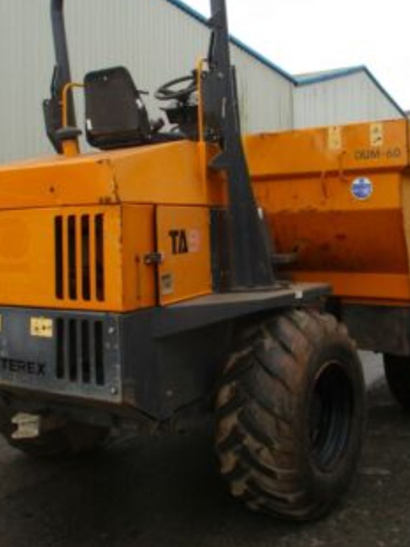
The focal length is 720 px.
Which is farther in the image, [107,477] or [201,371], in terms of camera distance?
[107,477]

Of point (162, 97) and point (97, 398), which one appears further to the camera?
point (162, 97)

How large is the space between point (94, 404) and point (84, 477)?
1403mm

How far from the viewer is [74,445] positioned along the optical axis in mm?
4389

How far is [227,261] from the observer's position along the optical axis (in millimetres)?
3632

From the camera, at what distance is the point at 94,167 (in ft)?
9.62

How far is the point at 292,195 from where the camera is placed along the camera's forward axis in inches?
191

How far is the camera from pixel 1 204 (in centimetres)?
330

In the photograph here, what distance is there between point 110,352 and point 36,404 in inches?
29.0

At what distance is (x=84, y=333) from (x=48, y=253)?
1.30 ft

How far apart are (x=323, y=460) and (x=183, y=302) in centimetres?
124

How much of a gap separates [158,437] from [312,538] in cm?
173

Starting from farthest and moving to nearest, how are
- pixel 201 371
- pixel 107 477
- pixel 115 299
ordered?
pixel 107 477, pixel 201 371, pixel 115 299

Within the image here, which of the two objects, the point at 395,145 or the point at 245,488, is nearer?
the point at 245,488

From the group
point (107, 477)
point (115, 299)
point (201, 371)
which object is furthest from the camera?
point (107, 477)

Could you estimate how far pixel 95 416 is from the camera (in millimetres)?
3306

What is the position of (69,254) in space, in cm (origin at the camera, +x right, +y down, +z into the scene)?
(-58, -8, 307)

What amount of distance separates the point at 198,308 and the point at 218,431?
2.10 feet

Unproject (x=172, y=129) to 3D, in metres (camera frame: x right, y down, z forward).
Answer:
(-0.18, -0.78, 3.84)

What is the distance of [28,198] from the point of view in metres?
3.20

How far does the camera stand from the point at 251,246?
3739 mm

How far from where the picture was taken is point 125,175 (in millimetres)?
2954

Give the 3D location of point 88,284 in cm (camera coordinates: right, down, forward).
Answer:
(-49, 4, 302)
